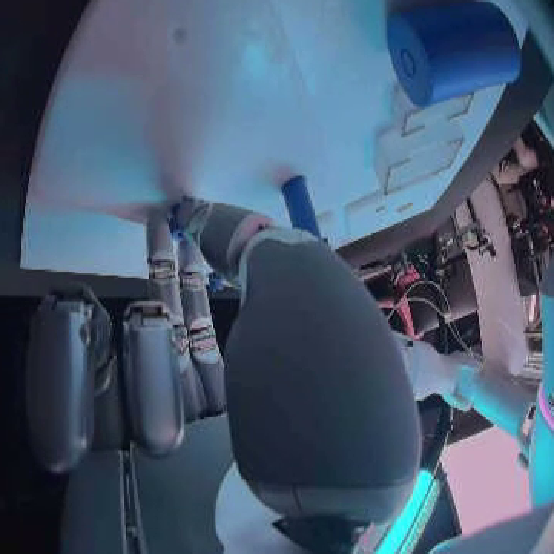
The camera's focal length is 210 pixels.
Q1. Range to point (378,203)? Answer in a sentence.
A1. Point (378,203) sits 21.2 centimetres from the camera.

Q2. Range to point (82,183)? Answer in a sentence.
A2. Point (82,183) sits 6.6 centimetres from the camera.

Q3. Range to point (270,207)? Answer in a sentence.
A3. Point (270,207) sits 17.1 centimetres from the camera.

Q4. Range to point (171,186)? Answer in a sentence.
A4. Point (171,186) sits 10.2 centimetres from the camera.

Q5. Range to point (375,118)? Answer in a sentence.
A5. Point (375,118) sits 11.1 centimetres from the camera.

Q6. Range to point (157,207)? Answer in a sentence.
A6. Point (157,207) sits 11.2 centimetres from the camera.

